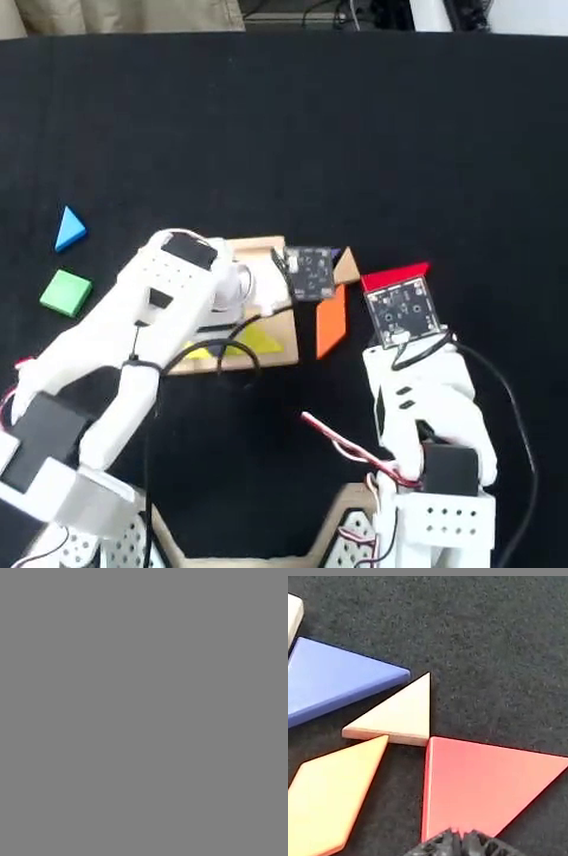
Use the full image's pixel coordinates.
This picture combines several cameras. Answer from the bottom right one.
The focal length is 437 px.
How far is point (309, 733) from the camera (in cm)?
17.1
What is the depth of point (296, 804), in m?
0.154
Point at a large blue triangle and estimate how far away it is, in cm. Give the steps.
Pixel: (324, 684)
Edge pixels: (308, 638), (336, 709)
Apparent size = √((336 - 308)² + (709 - 638)²) = 76 px
True size ≈ 3.2 cm
Distance from the camera = focal length × true size / apparent size = 437 × 3.2 / 76 = 18.4 cm
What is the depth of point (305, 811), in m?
0.154
